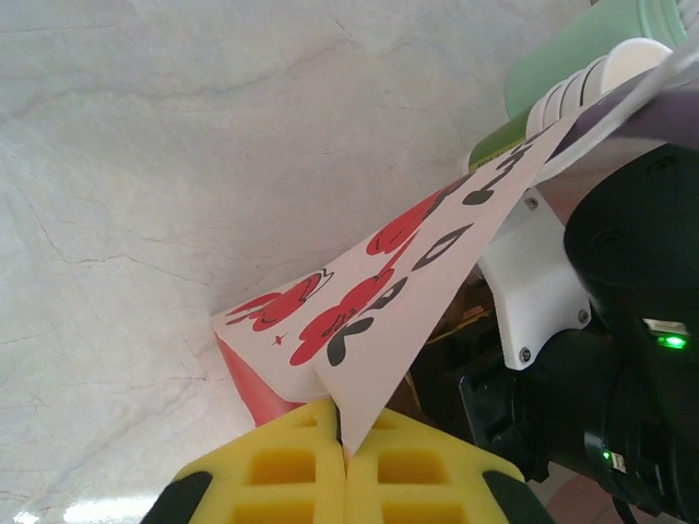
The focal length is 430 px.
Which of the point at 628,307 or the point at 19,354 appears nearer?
the point at 628,307

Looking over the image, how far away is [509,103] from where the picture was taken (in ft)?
1.370

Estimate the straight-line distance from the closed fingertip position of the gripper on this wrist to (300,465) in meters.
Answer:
0.022

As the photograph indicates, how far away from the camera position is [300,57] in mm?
352

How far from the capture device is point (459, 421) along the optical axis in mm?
176

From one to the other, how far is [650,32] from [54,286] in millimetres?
437

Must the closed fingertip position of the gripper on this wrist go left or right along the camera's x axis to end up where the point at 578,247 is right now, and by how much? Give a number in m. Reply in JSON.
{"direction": "right", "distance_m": 0.055}

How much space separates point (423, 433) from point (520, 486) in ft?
0.060

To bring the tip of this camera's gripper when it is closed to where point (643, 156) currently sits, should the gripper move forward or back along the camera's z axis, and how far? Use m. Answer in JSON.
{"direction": "forward", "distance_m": 0.018}

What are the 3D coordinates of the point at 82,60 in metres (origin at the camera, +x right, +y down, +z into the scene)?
(-0.182, -0.142, 0.296)

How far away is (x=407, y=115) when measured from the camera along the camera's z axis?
0.382 meters

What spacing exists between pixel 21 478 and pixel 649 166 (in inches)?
14.02

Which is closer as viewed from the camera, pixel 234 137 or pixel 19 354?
pixel 19 354

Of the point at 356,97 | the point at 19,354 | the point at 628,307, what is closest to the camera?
the point at 628,307

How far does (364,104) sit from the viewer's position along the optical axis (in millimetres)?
368

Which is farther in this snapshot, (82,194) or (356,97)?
(356,97)

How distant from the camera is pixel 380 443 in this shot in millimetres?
72

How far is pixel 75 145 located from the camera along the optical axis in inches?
11.44

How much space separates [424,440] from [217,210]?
0.278 m

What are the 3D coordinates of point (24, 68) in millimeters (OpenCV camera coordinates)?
(-213, -131, 284)

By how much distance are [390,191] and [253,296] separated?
14.6 cm

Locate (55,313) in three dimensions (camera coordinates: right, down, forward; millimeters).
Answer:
(-189, 33, 278)

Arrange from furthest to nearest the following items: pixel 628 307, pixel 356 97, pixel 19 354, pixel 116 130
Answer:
pixel 356 97, pixel 116 130, pixel 19 354, pixel 628 307

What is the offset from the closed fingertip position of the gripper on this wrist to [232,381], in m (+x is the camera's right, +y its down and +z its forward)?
(-0.082, 0.051, 0.219)

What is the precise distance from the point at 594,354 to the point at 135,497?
292 millimetres

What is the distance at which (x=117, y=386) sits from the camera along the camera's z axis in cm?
28.7

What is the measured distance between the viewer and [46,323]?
27.6 cm
